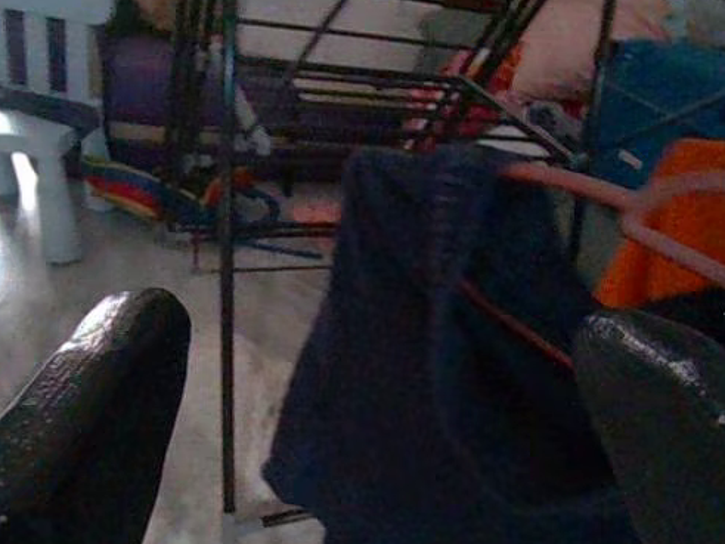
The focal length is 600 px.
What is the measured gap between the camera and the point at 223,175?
2.293 ft

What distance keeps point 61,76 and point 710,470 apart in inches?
56.84

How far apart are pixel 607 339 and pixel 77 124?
1.284 m

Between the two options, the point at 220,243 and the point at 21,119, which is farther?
the point at 21,119

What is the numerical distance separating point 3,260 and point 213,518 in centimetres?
73.4

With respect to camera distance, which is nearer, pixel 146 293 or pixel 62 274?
pixel 146 293

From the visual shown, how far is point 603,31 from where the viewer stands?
917 millimetres

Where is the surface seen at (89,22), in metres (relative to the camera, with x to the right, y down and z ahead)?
(-0.556, -0.506, 1.219)

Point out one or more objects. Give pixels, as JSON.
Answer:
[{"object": "pink hanger", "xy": [697, 210]}]

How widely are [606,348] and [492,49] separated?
1.130m

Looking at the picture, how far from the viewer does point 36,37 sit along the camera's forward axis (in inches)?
48.30

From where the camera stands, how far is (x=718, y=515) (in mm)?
68

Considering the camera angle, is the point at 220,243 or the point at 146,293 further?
the point at 220,243

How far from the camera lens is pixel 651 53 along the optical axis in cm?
96.4

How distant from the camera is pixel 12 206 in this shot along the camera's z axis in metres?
1.364

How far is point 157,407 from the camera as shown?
8.4 cm

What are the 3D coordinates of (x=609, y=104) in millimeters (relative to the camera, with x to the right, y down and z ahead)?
(407, -277, 1014)

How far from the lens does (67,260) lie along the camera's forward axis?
1.238 meters
